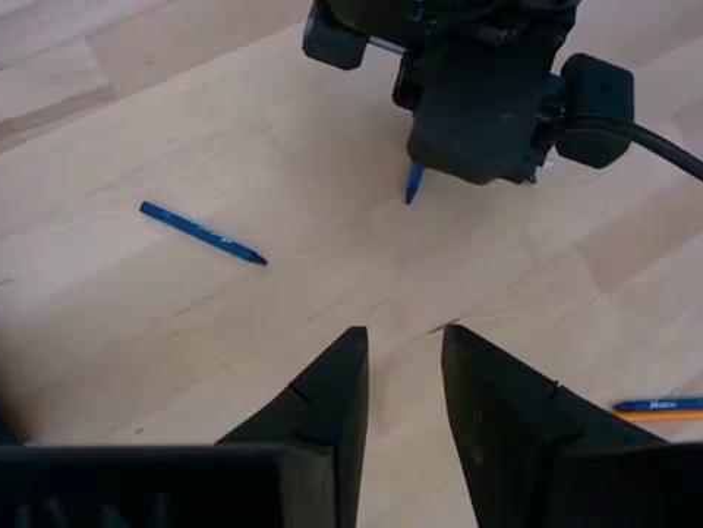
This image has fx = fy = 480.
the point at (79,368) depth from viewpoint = 301 mm
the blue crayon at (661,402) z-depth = 361 mm
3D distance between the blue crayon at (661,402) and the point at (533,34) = 305 mm
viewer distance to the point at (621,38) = 378 mm
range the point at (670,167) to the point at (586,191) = 80 mm
